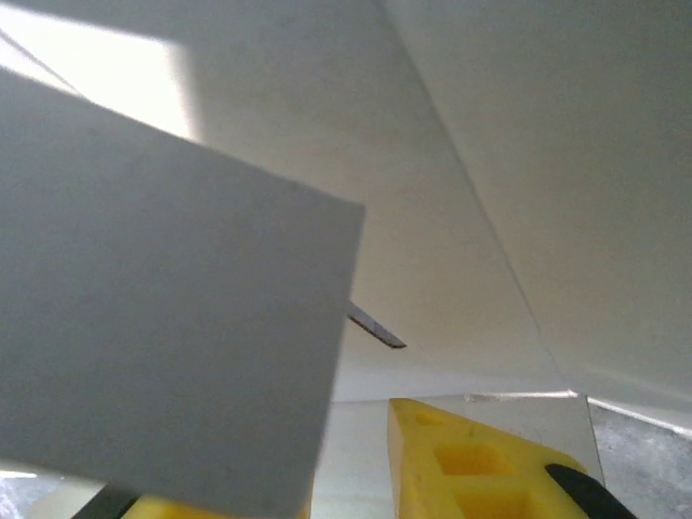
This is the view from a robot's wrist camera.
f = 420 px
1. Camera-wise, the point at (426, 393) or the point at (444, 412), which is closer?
the point at (444, 412)
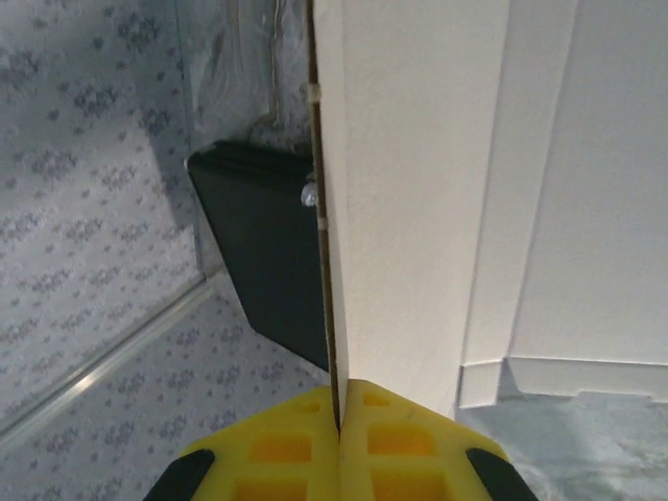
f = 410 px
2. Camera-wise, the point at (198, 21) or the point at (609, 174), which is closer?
the point at (609, 174)
